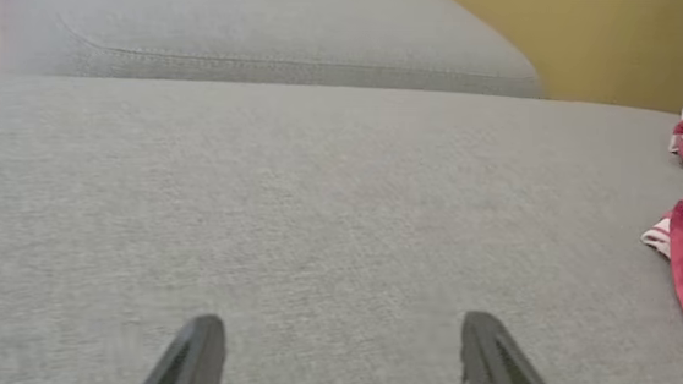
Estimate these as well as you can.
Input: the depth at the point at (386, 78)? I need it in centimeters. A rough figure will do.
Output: ~62 cm
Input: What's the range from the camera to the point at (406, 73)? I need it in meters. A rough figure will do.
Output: ~0.63 m
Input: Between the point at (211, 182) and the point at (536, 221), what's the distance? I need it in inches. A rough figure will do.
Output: ~6 in
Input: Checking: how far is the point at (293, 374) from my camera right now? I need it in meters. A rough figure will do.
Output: ~0.18 m
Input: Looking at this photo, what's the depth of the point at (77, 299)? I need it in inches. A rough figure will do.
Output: ~7 in
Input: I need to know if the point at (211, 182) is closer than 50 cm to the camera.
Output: yes
